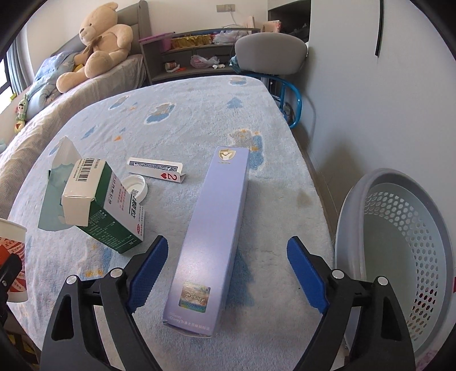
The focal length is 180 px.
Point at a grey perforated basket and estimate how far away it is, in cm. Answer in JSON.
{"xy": [345, 228], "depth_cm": 12.3}
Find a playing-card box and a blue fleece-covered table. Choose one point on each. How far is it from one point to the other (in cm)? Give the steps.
Playing-card box: at (155, 169), depth: about 19.2 cm
Blue fleece-covered table: at (185, 114), depth: about 29.4 cm
Gap in the image plane: about 11.7 cm
Depth gap = 29.4 - 19.2 = 10.2 cm
Straight-line distance = sqrt(gap in the image plane^2 + depth gap^2) = sqrt(11.7^2 + 10.2^2) = 15.5 cm
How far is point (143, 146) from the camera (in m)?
0.242
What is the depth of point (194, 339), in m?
0.098
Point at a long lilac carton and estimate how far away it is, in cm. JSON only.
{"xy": [216, 228], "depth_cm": 11.1}
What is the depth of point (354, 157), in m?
0.471
